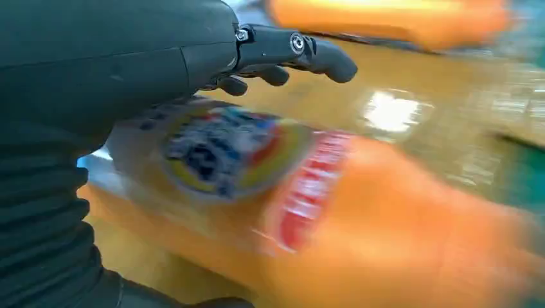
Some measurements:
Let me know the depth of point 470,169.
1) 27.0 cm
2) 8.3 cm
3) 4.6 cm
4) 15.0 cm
4
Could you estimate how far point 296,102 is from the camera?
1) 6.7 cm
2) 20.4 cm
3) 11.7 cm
2
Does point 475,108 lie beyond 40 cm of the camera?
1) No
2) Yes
1
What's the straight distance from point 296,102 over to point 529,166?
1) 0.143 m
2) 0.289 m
1
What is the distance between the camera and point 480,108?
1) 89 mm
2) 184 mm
2
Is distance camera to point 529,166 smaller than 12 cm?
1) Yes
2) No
2
